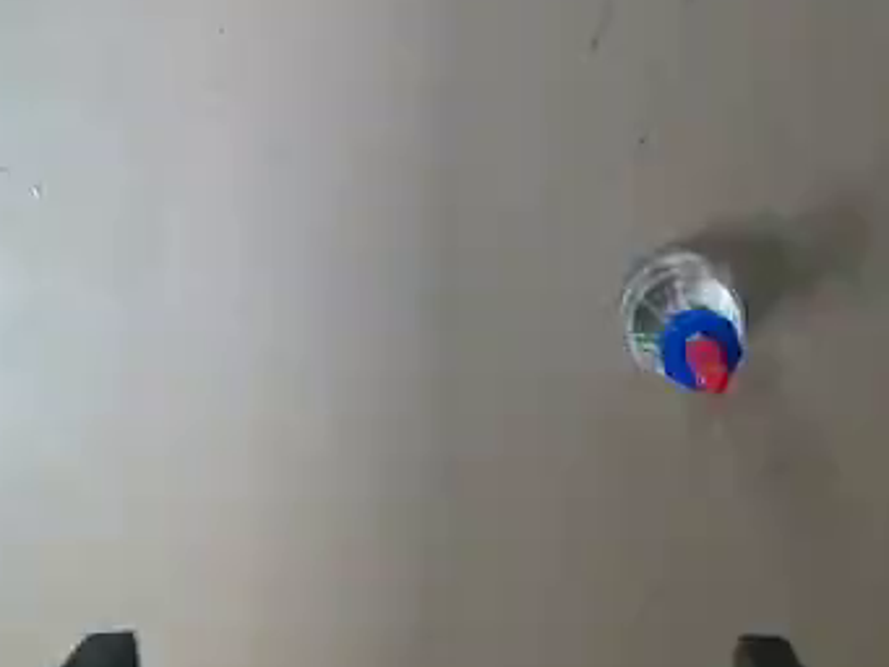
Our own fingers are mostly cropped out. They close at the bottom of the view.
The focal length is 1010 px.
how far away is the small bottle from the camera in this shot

45.9 cm

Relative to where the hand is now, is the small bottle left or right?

right

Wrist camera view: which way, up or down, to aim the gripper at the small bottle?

up

